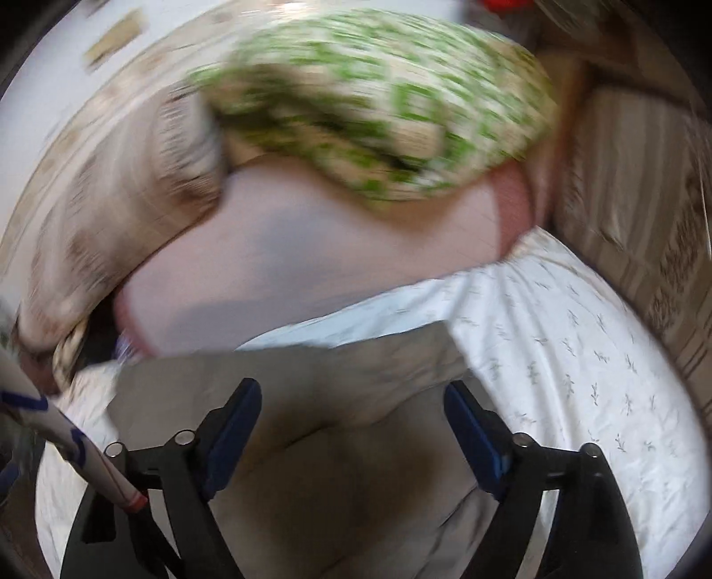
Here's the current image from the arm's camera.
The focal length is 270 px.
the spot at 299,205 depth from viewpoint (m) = 0.348
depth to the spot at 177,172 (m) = 0.265
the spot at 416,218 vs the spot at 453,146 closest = spot at 453,146
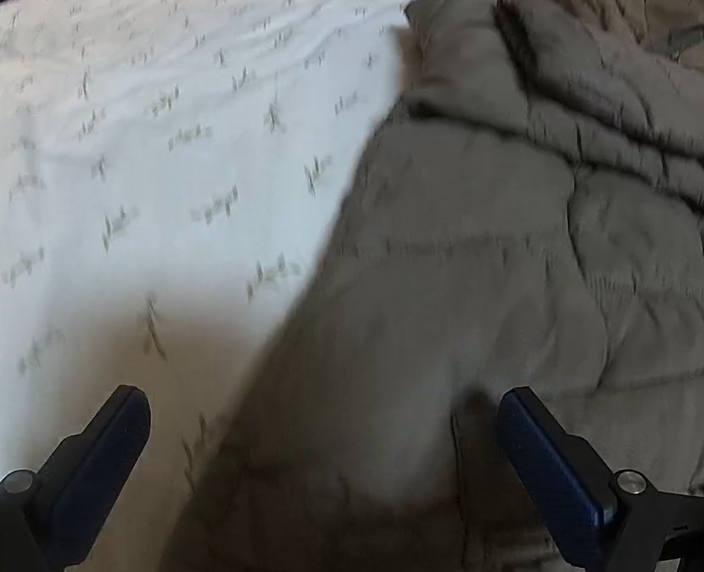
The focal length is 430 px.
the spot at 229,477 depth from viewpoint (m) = 0.112
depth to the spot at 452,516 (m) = 0.109
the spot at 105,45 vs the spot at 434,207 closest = spot at 434,207
